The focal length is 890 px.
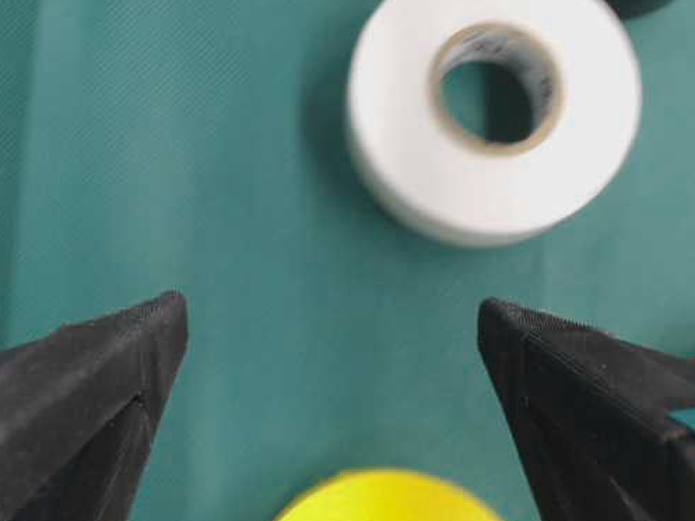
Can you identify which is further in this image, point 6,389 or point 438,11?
point 438,11

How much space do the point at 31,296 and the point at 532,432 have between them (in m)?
0.146

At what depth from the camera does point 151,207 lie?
0.780 ft

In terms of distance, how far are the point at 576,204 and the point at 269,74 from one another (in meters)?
0.090

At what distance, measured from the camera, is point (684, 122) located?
0.259m

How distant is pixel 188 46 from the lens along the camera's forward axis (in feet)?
0.811

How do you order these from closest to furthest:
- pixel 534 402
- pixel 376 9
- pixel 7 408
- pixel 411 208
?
pixel 7 408 → pixel 534 402 → pixel 411 208 → pixel 376 9

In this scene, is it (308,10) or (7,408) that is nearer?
(7,408)

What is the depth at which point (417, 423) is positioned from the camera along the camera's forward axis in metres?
0.235

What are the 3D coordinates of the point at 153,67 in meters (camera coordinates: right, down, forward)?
(-0.054, -0.053, 0.245)

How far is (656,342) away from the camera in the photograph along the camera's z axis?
0.246 m

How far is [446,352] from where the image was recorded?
0.784ft

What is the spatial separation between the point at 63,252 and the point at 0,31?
0.213 ft

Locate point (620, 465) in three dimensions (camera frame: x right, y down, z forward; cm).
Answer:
(3.0, 2.3, 9.9)

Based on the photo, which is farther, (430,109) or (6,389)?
(430,109)

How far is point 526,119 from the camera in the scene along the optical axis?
25.4 centimetres

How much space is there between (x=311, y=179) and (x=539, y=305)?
7.1 cm

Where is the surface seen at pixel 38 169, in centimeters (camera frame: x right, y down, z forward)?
(-8.3, -2.4, 23.7)

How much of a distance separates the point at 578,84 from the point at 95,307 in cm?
14.0

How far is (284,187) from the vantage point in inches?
9.56

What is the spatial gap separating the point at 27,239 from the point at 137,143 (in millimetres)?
39

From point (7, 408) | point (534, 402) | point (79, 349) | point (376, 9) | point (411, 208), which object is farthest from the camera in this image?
point (376, 9)

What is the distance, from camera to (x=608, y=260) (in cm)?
24.8
